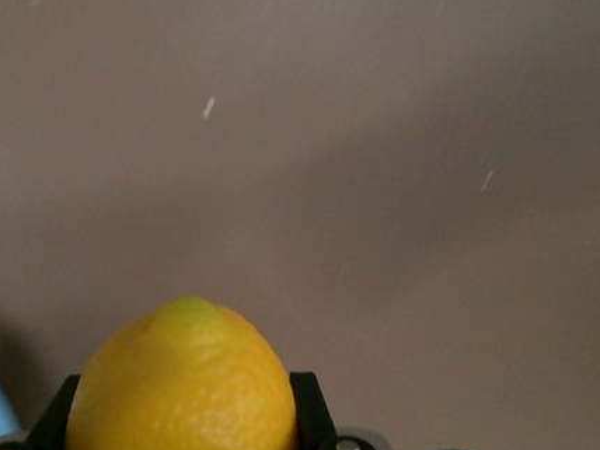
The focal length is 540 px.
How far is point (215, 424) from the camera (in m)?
0.119
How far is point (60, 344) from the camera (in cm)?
29.6
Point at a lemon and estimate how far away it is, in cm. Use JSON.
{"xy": [181, 445], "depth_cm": 11.6}
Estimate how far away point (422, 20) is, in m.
0.281
